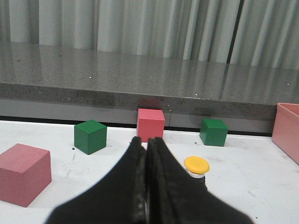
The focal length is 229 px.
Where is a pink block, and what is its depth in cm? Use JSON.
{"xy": [22, 172], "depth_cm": 30.7}
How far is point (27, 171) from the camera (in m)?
0.31
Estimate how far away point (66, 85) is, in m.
0.57
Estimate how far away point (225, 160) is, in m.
0.50
